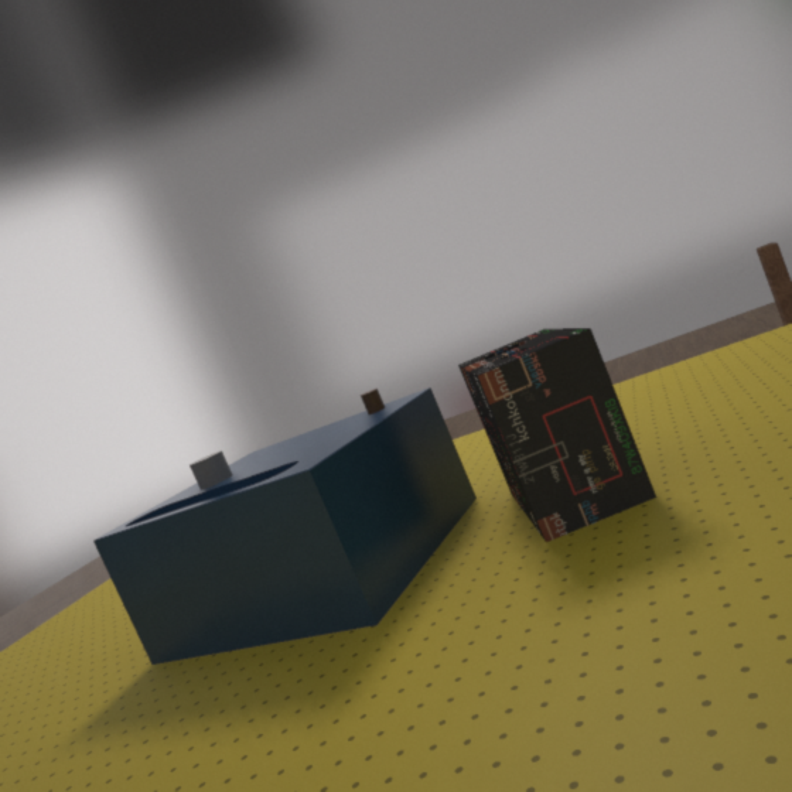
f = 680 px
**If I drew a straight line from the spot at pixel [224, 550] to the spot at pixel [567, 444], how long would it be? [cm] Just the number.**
14.7

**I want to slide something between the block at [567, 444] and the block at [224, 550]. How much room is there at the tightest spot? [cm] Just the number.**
2.3

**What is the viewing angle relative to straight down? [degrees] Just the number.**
85

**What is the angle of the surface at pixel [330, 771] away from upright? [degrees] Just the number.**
90

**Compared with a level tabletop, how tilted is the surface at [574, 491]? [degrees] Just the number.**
90

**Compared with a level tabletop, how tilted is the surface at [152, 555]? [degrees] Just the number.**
90

